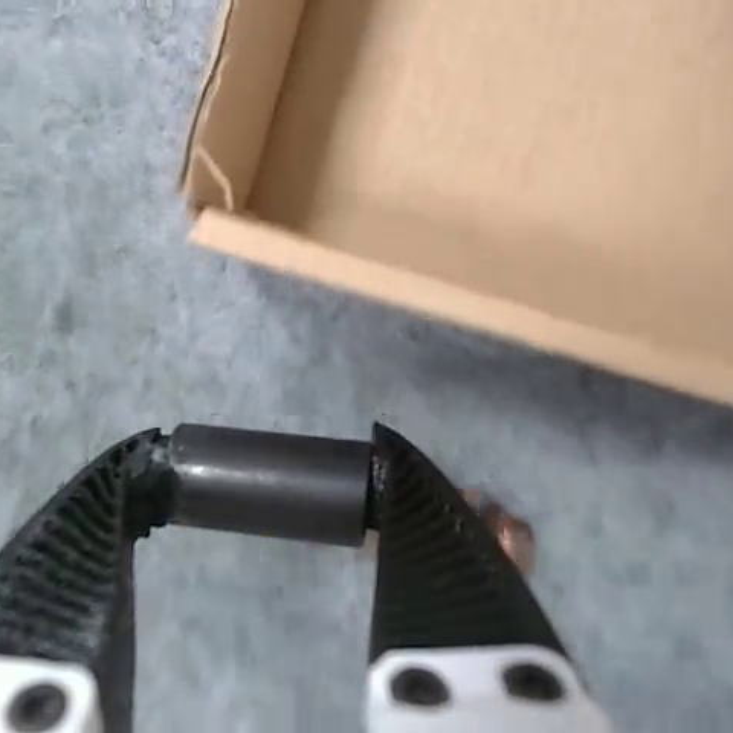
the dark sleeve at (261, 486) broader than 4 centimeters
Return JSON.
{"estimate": false}
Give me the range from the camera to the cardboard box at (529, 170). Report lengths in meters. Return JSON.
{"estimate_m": 0.14}
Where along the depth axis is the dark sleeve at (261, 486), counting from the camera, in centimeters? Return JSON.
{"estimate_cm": 11}
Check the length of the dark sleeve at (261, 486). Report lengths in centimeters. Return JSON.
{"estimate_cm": 3}
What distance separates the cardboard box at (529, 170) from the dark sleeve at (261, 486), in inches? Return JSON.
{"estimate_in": 3}
